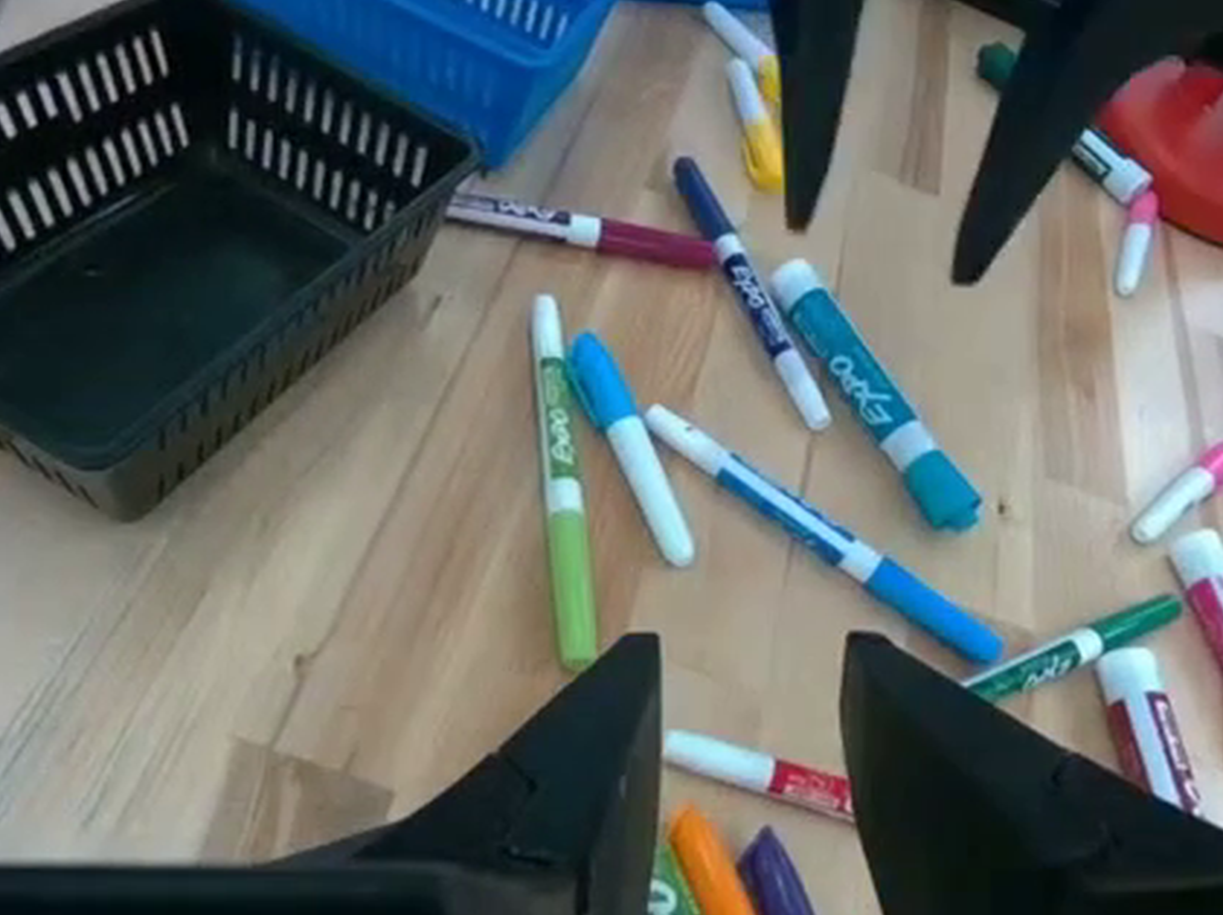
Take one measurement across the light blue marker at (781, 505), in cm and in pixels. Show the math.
Physical size: about 13.7 cm
Edge pixels: (647, 409), (995, 658)
Size in pixels = sqrt((995 - 647)^2 + (658 - 409)^2) = 428 px
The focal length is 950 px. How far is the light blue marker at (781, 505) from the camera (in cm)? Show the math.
Distance = focal length * physical size / size in pixels = 950 * 13.7 / 428 = 30.4 cm
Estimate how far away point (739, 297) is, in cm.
36.0
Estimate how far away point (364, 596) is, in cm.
25.5
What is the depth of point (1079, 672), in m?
0.31
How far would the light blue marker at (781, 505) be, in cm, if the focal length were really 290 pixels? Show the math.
Distance = focal length * physical size / size in pixels = 290 * 13.7 / 428 = 9.3 cm
